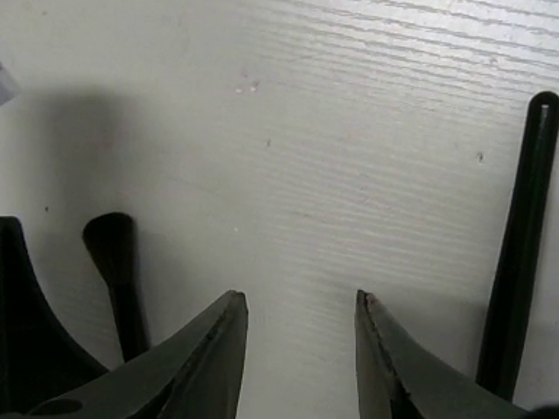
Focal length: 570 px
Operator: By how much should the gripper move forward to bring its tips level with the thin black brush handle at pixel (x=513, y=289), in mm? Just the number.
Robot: 32
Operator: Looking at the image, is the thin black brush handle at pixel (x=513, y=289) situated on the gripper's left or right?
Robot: right
